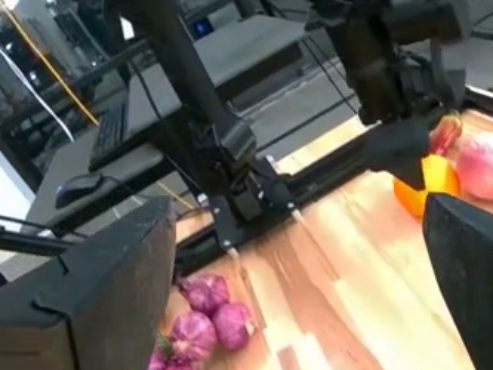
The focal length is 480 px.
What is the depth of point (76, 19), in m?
3.472
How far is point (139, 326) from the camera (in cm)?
8.2
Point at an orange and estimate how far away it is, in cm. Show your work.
Location: (440, 176)
Endpoints: (400, 201), (454, 169)
Apparent span = √((454 - 400)² + (201 - 169)²) = 63 px
Actual span ≈ 7.2 cm
Depth = focal length · actual span / apparent span = 480 · 7.2 / 63 = 54.9 cm
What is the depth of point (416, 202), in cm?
56.2
